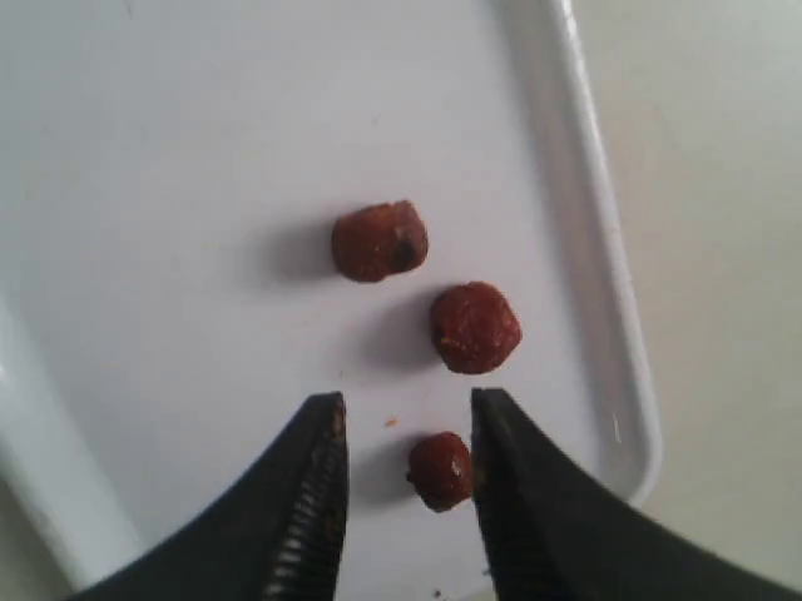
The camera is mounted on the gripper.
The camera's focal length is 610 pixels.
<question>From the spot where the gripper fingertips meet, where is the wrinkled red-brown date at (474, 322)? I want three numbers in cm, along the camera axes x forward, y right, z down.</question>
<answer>6.0, 2.0, -1.7</answer>
